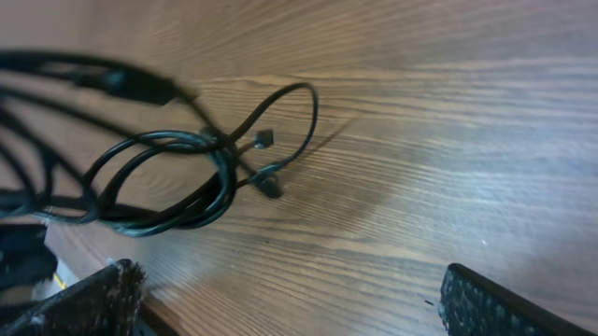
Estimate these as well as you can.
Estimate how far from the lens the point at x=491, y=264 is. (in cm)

21.9 centimetres.

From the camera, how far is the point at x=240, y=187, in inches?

15.2 inches.

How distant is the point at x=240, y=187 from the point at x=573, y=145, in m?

0.319 metres.

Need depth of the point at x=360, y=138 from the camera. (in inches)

11.7 inches.

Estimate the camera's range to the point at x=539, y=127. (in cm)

21.5 centimetres.

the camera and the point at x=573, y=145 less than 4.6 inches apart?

No.

